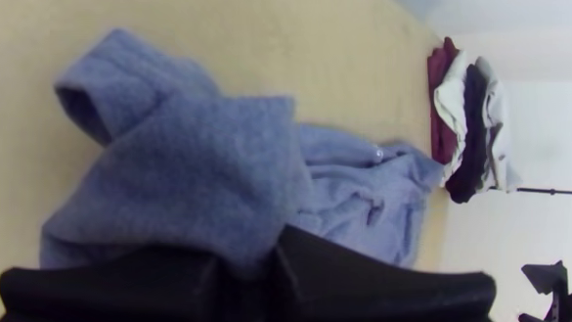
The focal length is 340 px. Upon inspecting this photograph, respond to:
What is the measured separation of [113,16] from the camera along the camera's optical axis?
18.5 centimetres

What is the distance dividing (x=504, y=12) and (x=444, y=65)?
38.9cm

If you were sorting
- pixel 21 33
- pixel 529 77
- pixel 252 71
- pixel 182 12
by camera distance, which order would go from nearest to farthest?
pixel 21 33
pixel 182 12
pixel 252 71
pixel 529 77

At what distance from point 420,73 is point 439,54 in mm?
101

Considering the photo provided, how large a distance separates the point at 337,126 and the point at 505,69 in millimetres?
1471

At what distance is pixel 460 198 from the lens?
69.2 centimetres

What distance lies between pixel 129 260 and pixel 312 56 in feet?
1.023

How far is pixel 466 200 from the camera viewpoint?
0.683 m

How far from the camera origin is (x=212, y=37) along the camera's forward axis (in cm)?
24.6

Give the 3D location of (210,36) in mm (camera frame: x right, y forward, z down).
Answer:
(-57, 245, -96)

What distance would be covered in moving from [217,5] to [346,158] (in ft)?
0.673

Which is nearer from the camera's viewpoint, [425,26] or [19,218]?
[19,218]

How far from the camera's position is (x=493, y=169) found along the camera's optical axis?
0.635 m

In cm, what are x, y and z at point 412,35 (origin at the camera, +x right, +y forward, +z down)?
(23.5, 55.5, -22.2)

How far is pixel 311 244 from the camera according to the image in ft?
0.251

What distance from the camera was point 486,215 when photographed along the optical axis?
1623 mm

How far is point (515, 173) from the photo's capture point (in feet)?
2.114

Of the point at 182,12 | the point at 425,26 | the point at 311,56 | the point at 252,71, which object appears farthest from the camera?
the point at 425,26

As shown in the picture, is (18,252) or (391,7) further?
(391,7)

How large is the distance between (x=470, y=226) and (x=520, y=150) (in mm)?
522

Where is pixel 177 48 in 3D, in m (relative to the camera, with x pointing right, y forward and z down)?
(-0.077, 0.224, -0.081)

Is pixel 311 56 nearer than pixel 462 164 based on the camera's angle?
Yes

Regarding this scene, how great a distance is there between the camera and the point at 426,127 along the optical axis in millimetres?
615
